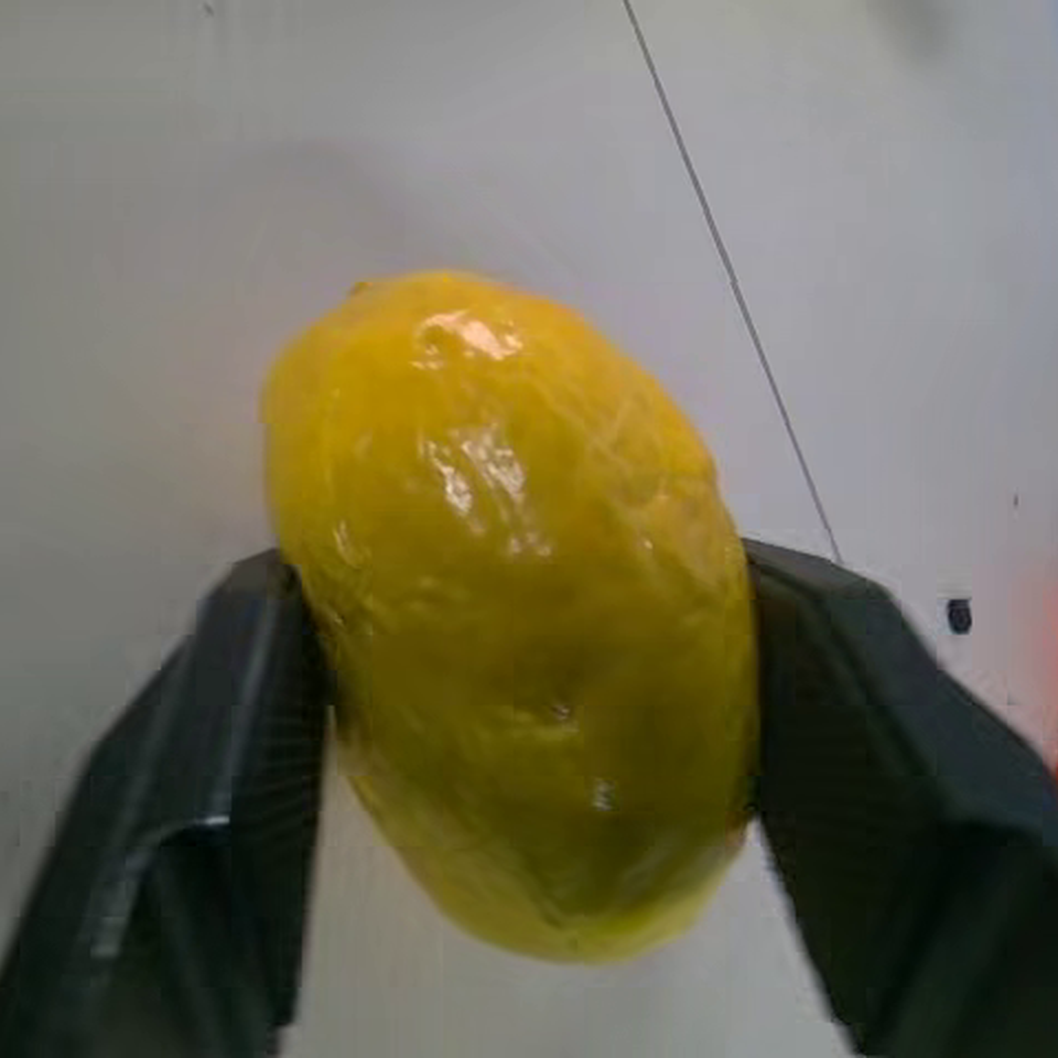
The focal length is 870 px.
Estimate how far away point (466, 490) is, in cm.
7.1
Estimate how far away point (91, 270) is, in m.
0.099
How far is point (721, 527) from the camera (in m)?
0.080
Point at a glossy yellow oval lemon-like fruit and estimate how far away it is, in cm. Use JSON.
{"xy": [503, 527], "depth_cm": 7.0}
